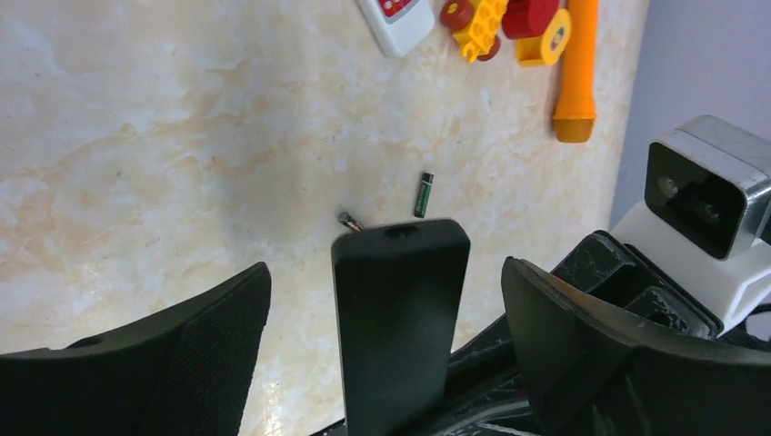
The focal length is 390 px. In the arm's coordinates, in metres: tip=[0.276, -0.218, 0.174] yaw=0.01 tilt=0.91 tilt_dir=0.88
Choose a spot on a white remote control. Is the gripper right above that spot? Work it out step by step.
White remote control: pixel (400, 18)
Going straight down, the gripper lands at: (241, 206)
Offset right in the picture ≈ 0.122 m
Offset up in the picture ≈ 0.135 m
Picture right, in the arm's axes = (cos(yaw), sin(yaw)) = (cos(0.01), sin(0.01)) = (1.000, 0.010)
Picture up, in the arm's axes = (-sin(yaw), cos(yaw)) = (-0.010, 1.000)
Move = offset right × picture right + offset up × picture up = 0.122 × (1.000, 0.010) + 0.135 × (-0.010, 1.000) = (0.121, 0.136) m
Target = tip + move = (0.276, -0.218) + (0.121, 0.136) = (0.397, -0.082) m
Distance to move = √(0.121² + 0.136²) = 0.182 m
Lined up (within 0.02 m)? 0.182 ≥ 0.02, so no
